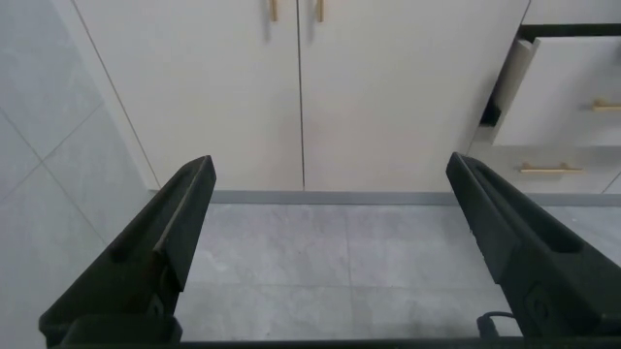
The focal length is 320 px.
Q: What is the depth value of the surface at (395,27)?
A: 59.5 centimeters
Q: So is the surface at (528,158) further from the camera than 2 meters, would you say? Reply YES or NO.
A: NO
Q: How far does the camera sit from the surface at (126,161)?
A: 78.8 centimeters
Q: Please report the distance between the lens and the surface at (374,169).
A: 86.2 centimeters
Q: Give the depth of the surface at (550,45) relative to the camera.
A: 55.8 centimeters
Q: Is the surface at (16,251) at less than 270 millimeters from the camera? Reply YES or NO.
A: NO
